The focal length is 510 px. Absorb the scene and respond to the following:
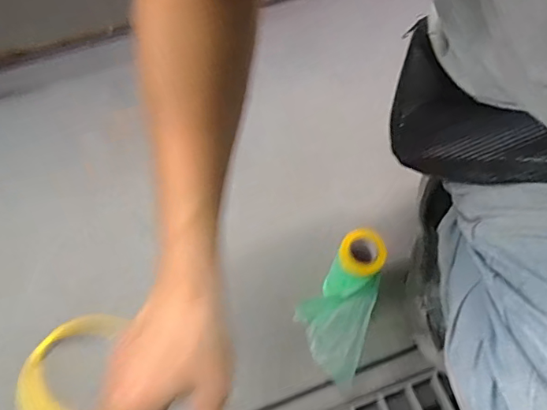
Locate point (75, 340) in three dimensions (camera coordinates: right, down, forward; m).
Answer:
(-0.153, 0.105, 0.392)

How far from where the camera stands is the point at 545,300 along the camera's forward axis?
0.346 meters

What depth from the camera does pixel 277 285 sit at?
747 millimetres

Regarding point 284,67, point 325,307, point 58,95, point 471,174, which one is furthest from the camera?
point 58,95

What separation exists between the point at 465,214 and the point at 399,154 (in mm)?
83

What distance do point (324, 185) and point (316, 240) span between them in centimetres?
8.8

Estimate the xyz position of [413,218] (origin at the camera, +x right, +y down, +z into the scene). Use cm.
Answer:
(21.4, 2.0, 77.5)

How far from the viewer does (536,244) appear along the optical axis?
1.217 ft

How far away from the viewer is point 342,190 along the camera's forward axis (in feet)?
2.622

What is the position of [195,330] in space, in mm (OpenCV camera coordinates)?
(-53, 85, 342)

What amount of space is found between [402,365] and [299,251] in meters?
0.220

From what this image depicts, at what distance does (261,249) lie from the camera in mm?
766

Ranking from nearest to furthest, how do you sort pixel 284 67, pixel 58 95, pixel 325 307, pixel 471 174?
pixel 471 174 → pixel 325 307 → pixel 284 67 → pixel 58 95

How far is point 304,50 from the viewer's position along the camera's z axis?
2.492ft

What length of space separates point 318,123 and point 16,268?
0.506 m

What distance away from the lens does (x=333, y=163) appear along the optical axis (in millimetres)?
799

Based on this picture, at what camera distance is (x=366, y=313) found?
1.959ft

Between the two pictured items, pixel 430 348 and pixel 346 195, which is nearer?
pixel 430 348

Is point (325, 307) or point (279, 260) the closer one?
point (325, 307)

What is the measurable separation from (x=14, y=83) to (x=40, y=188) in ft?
0.796

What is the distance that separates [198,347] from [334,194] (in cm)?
49.2

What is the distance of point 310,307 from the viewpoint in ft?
2.175
